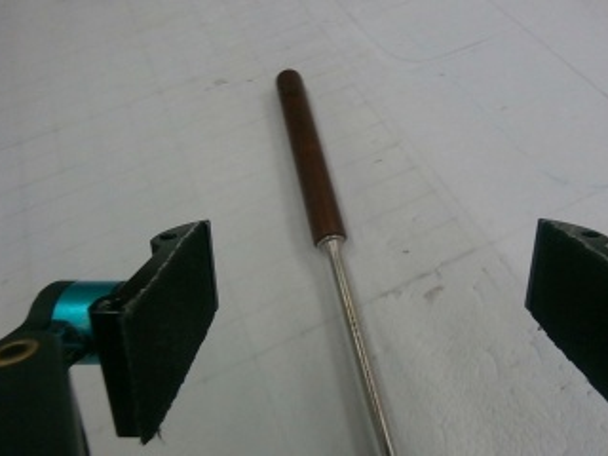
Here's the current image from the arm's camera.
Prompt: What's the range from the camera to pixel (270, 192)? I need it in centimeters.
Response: 23.2 centimetres.

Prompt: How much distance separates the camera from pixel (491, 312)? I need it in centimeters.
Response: 18.4 centimetres.

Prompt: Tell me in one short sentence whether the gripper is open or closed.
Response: The gripper is open.

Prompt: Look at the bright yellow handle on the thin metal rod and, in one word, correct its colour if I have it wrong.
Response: Brown

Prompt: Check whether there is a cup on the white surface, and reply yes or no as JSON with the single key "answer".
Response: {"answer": "no"}

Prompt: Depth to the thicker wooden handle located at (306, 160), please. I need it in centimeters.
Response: 22.6 centimetres.

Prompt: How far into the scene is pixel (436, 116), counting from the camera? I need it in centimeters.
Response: 24.0 centimetres.

